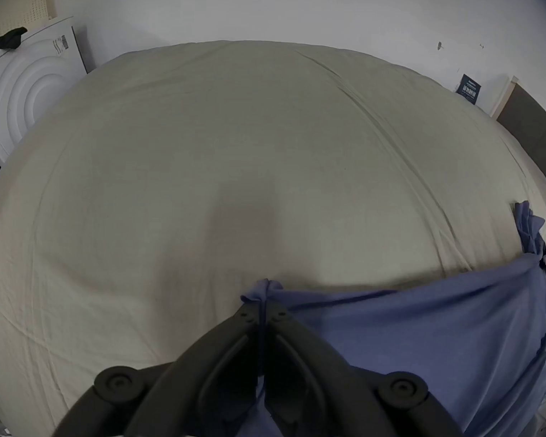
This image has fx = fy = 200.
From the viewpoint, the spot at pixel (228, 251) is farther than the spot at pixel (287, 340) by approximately 5.9 cm.
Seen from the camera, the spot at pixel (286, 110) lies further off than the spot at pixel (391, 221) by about 7.1 cm.
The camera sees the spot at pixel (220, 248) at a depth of 13.2 cm.
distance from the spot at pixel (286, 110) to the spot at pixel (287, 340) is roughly 23.5 cm
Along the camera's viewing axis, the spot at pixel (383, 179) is 17.6 cm out.
